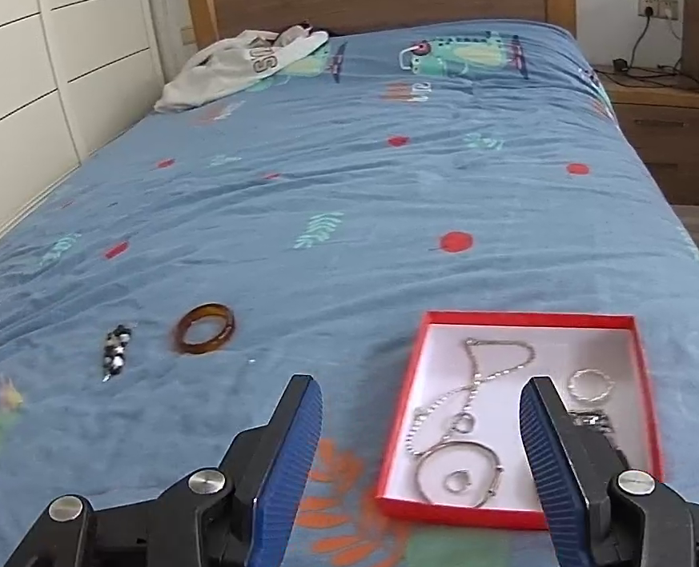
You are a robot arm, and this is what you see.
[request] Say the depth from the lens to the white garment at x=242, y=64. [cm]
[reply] 151.4 centimeters
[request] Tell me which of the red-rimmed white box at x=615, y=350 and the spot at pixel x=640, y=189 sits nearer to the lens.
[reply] the red-rimmed white box at x=615, y=350
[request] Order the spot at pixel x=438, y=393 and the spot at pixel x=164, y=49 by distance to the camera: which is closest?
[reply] the spot at pixel x=438, y=393
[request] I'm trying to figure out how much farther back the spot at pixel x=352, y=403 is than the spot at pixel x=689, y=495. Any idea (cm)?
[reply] 16.2 centimeters
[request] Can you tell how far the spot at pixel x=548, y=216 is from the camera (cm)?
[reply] 64.9 centimeters
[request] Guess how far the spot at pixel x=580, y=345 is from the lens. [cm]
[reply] 43.8 centimeters
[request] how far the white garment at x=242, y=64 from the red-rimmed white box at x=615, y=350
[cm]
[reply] 148.9 centimeters
